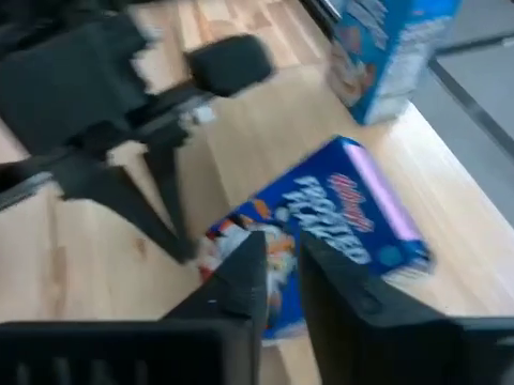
The separation between the fingertips and the blue cereal box at pixel (332,199) measures six centimetres.
